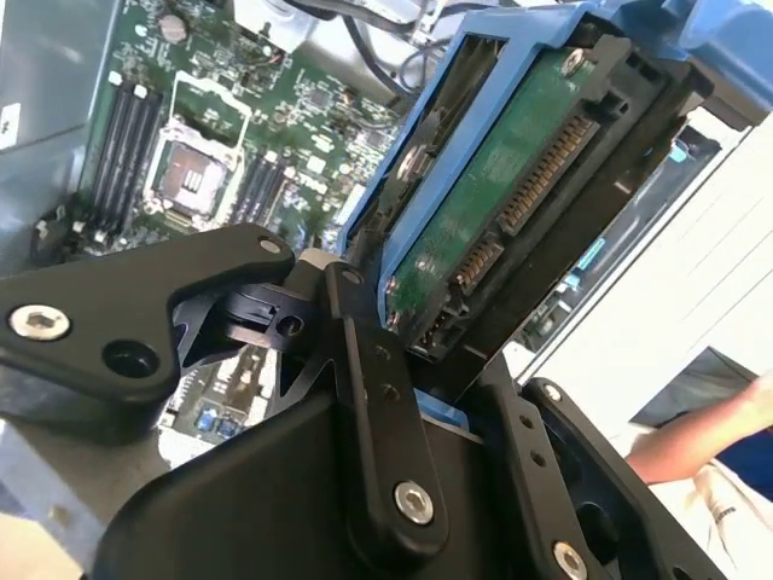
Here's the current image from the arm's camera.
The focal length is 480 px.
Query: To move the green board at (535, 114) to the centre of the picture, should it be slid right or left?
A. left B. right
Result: A.
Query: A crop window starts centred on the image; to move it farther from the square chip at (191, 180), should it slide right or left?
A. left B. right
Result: B.
